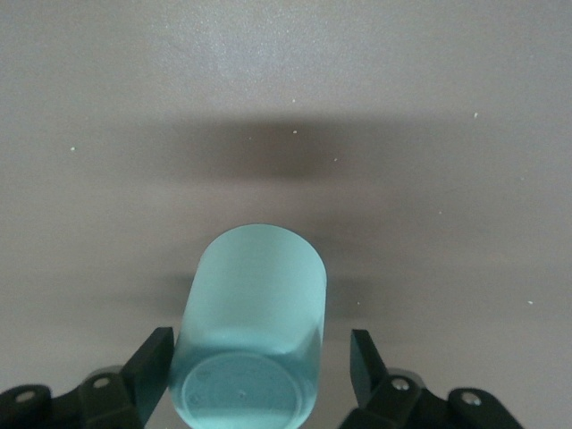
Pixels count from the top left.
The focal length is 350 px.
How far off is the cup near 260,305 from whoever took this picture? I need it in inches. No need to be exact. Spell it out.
five inches
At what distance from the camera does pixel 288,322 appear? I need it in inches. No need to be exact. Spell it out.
five inches
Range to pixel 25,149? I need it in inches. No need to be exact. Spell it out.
seven inches
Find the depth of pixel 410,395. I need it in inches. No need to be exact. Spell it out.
four inches
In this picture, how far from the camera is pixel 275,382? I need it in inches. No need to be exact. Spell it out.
five inches
